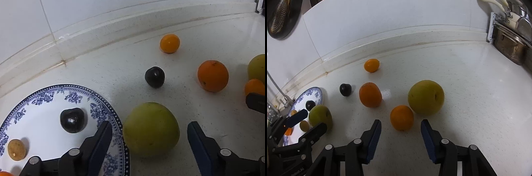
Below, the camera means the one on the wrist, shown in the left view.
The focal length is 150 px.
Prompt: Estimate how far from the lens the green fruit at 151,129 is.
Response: 107 millimetres

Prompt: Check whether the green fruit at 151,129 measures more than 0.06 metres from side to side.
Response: No

